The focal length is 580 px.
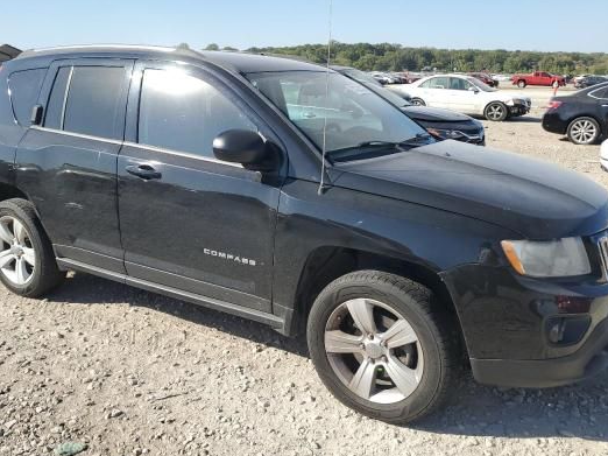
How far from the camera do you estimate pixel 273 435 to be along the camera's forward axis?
9.43 ft

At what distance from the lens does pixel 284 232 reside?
3047 mm

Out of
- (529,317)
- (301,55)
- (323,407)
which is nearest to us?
(529,317)

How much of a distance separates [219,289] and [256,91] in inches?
45.2

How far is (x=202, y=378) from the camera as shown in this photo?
3357mm

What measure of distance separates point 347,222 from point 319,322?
0.56 metres

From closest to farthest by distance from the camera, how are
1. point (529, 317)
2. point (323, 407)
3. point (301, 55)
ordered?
point (529, 317)
point (323, 407)
point (301, 55)

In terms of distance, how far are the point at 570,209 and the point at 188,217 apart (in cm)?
201

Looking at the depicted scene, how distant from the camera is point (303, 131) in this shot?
316 cm

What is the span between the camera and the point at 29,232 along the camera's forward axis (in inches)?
162

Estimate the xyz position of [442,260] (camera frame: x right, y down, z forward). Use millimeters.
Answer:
(626, 149, 2679)

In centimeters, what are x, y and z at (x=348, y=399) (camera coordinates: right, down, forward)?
(23, 89, 304)

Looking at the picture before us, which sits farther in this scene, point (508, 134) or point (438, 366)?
point (508, 134)

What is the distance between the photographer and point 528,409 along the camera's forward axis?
3.14m

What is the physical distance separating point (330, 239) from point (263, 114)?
808mm

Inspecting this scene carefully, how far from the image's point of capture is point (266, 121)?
10.4 feet

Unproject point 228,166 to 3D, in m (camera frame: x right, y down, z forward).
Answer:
(-0.42, -0.34, 3.23)

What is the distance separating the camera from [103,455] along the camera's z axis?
2.67 meters

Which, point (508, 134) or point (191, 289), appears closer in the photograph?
point (191, 289)

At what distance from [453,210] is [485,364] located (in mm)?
730

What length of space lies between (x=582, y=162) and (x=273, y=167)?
9.68 meters

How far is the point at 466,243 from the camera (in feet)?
8.72

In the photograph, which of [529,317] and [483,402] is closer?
[529,317]
